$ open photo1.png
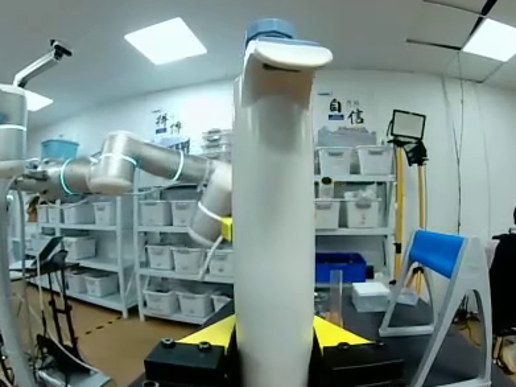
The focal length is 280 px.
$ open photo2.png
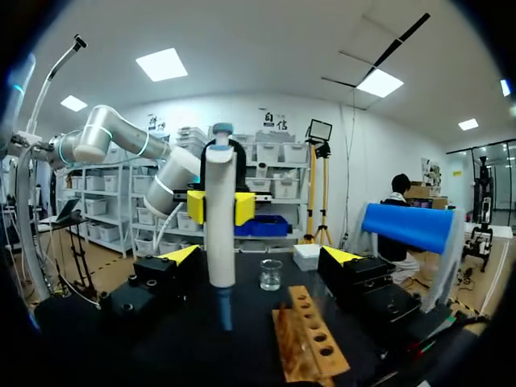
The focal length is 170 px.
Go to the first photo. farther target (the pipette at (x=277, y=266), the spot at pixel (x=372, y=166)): spot at pixel (x=372, y=166)
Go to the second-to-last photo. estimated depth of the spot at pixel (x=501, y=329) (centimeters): 105
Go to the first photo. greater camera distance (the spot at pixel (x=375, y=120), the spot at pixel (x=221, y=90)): spot at pixel (x=221, y=90)
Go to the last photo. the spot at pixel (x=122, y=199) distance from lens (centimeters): 213
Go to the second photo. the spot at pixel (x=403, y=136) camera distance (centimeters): 262
